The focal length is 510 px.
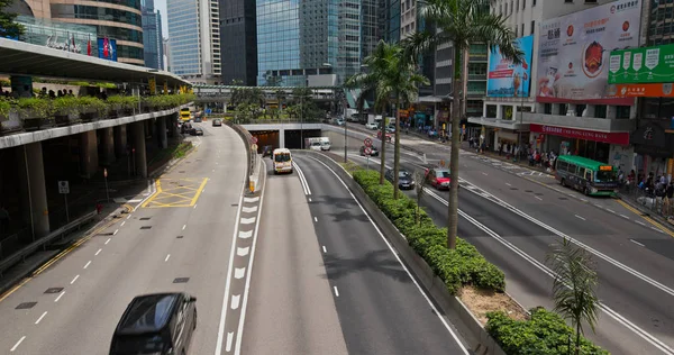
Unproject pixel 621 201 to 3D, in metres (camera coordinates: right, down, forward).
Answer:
(21.89, 1.86, 39.56)

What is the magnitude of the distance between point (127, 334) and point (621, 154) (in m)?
46.7

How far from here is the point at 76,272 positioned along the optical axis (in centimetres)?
2345

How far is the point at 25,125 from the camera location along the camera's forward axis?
2277 cm

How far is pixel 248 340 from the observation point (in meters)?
16.5

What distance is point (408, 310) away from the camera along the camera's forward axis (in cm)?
1880

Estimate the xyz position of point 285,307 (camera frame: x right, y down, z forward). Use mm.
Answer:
(-1912, 4853, 19250)

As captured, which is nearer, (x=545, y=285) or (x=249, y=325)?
(x=249, y=325)

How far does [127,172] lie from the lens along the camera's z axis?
50875 millimetres

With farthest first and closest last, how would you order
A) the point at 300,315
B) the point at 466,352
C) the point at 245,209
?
the point at 245,209
the point at 300,315
the point at 466,352

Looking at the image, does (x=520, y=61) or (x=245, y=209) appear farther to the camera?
(x=245, y=209)

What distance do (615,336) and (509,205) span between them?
21.7 metres

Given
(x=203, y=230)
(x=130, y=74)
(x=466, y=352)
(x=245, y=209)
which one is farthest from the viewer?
(x=130, y=74)

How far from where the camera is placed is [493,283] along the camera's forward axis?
18.8m

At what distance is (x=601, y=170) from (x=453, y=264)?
26892 millimetres

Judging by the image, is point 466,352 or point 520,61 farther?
point 520,61

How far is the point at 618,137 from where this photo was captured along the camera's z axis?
46.2m

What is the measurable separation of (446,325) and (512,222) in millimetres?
16958

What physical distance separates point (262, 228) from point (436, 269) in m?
14.2

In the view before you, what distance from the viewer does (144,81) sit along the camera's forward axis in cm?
6150

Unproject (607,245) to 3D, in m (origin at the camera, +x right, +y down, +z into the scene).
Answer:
(14.57, 3.66, 27.75)

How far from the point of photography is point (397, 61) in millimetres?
34969

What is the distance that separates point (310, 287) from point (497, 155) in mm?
53896
